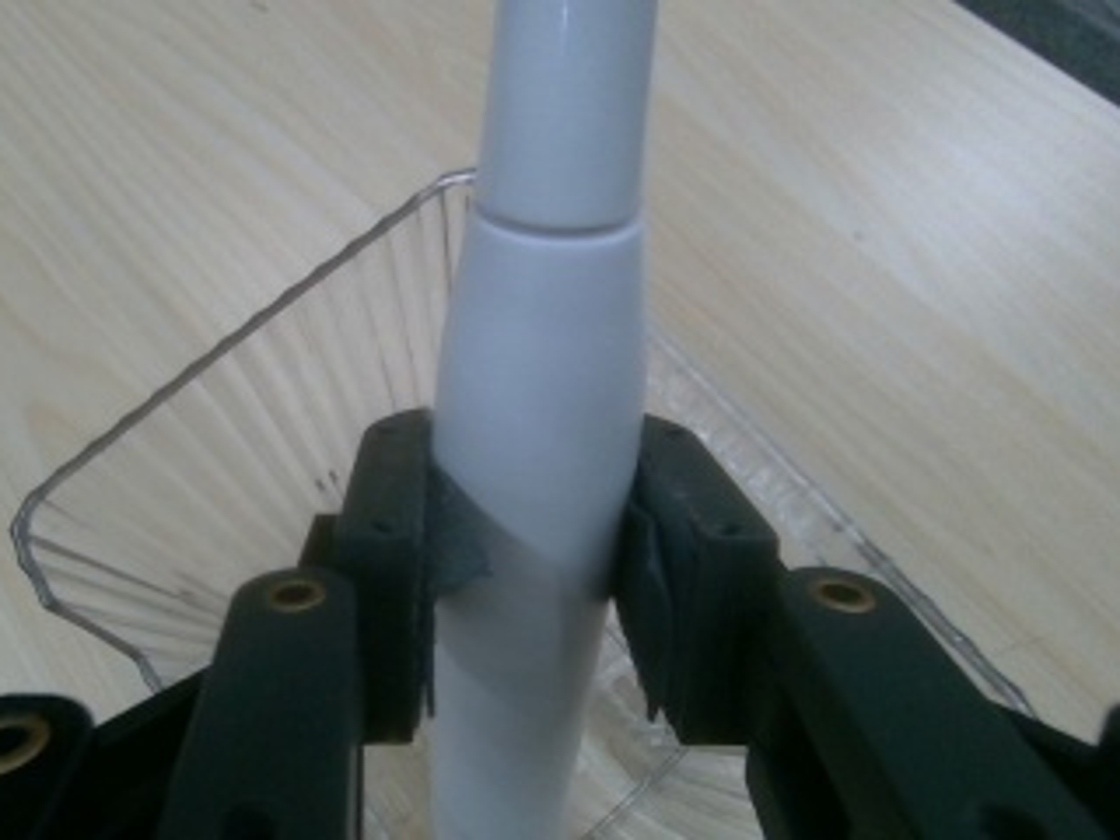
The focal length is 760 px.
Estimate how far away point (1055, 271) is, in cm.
24.3
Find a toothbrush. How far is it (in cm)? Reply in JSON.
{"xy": [537, 428], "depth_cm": 8.1}
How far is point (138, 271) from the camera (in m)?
0.248
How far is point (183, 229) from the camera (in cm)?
25.5
